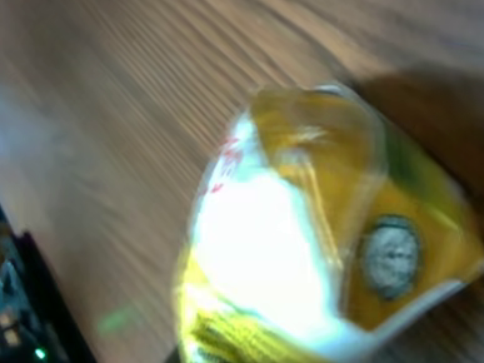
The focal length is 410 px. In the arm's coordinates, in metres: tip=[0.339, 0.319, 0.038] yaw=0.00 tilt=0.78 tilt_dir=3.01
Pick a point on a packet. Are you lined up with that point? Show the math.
Packet: at (334, 244)
Spot straight below the gripper: (363, 261)
Error right in the picture ≈ 0.020 m, after correcting for the viewing angle (in raw pixels, the point is left of the landing spot)
Error up in the picture ≈ 0.032 m
Picture right, in the arm's axes = (cos(yaw), sin(yaw)) = (cos(0.00), sin(0.00)) = (1.000, 0.000)
Picture up, in the arm's axes = (-sin(yaw), cos(yaw)) = (0.000, 1.000)
Move = error right * picture right + error up * picture up = 0.020 * (1.000, 0.000) + 0.032 * (0.000, 1.000) = (0.020, 0.032) m
New position = tip + move = (0.339, 0.319) + (0.020, 0.032) = (0.359, 0.351) m
Distance to move = sqrt(0.020^2 + 0.032^2) = 0.038 m
Lined up (within 0.02 m)? 0.038 >= 0.02, so no
